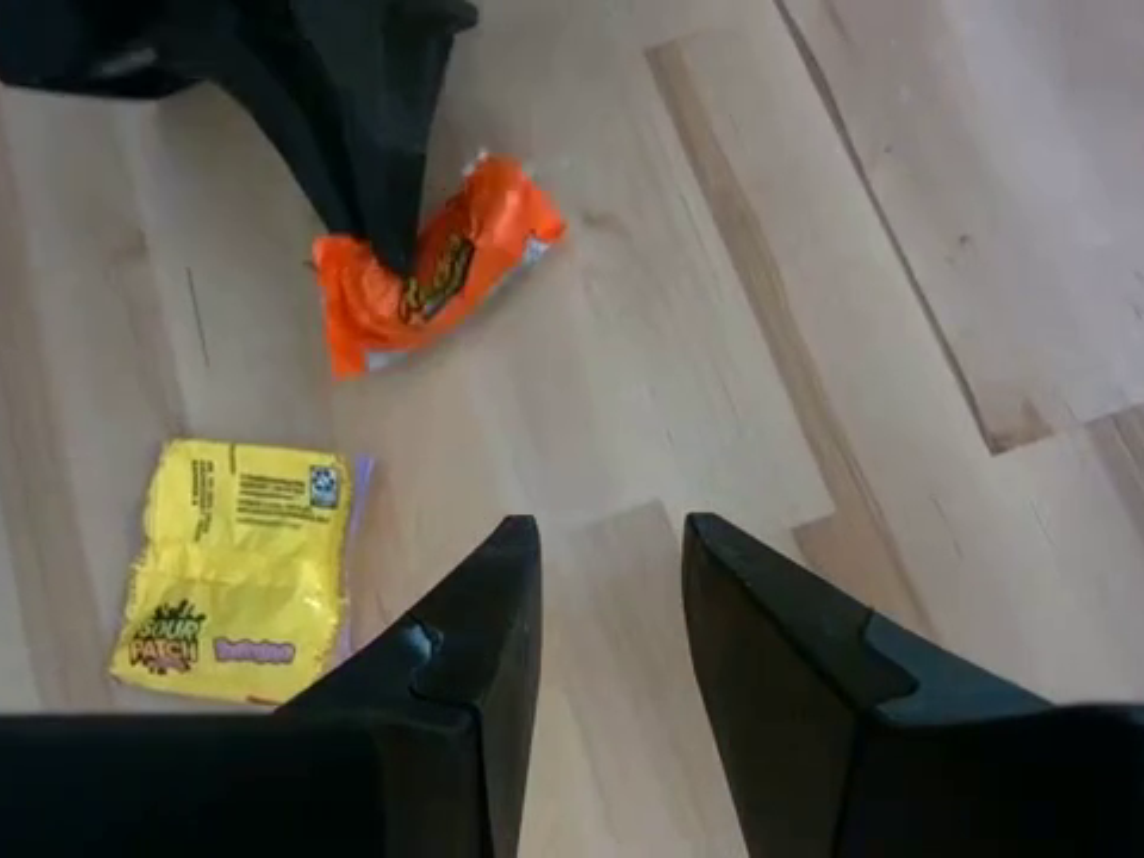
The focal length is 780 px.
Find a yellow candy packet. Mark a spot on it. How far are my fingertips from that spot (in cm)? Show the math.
Where the fingertips would meet: at (631, 556), depth ≈ 10.9 cm
Yellow candy packet: at (234, 632), depth ≈ 22.3 cm
Forward = object depth − fingertip depth = 22.3 − 10.9 = 11.4 cm
Right of the fingertips ≈ -10.3 cm
Down from the fingertips ≈ 4.2 cm
Total distance = √(forward² + right² + down²) = √(11.4² + (-10.3)² + 4.2²) = 15.9 cm
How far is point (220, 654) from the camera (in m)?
0.222
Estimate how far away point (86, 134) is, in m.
0.277
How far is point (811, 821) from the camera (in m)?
0.068
